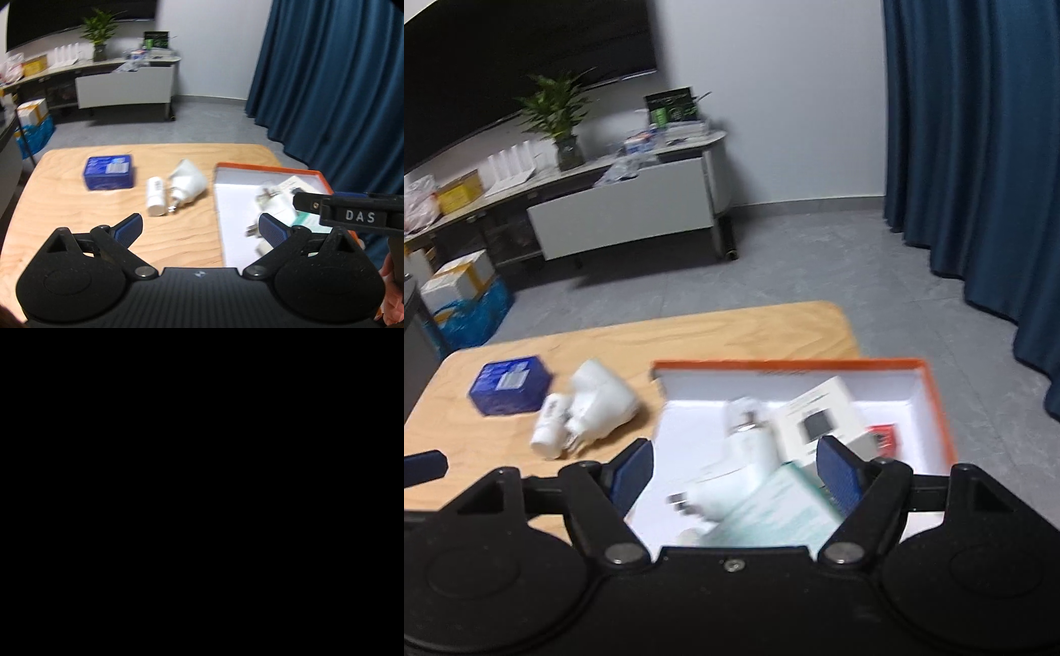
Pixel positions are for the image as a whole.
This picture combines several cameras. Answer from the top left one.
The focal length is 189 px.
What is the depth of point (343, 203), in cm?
9.2
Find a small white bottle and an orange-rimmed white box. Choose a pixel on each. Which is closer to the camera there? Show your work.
Small white bottle: pixel (156, 195), depth ~ 25.9 cm
Orange-rimmed white box: pixel (272, 168), depth ~ 32.0 cm
Compare the depths: 25.9 < 32.0
Answer: small white bottle
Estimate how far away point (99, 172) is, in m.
0.271
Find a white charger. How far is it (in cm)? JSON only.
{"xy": [188, 181], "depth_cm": 27.2}
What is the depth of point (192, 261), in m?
0.221
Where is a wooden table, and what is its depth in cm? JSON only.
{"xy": [63, 202], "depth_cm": 24.8}
